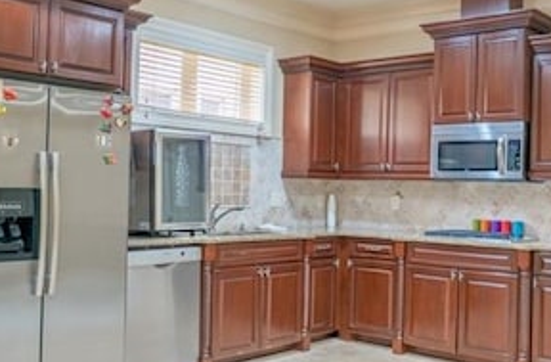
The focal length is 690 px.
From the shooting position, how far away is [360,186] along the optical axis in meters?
6.61

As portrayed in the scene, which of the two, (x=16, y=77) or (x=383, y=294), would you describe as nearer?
(x=16, y=77)

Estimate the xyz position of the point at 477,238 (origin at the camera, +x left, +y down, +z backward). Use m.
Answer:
(-1.59, 0.45, -5.34)

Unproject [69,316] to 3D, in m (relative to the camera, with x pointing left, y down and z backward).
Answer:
(1.13, 0.75, -3.94)

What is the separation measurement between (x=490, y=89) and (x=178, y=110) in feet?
7.93

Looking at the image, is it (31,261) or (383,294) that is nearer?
(31,261)

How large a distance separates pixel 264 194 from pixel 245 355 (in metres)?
1.58

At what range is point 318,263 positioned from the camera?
5.63 m

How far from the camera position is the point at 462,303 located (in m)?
5.02

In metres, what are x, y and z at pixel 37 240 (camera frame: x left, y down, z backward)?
(1.26, 0.31, -3.79)

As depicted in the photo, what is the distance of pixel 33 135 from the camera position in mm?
3777

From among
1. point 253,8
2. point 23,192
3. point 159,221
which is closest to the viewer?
point 23,192

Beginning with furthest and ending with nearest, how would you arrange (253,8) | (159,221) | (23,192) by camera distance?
(253,8)
(159,221)
(23,192)

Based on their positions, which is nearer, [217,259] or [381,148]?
[217,259]

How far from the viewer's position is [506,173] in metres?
5.06

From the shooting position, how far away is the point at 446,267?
5.11 m

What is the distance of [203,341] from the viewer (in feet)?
15.6

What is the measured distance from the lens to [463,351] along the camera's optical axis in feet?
16.4

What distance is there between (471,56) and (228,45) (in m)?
2.00

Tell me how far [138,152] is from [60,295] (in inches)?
51.3

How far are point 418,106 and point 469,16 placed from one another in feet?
2.87

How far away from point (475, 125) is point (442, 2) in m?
1.33

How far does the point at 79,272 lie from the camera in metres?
3.97
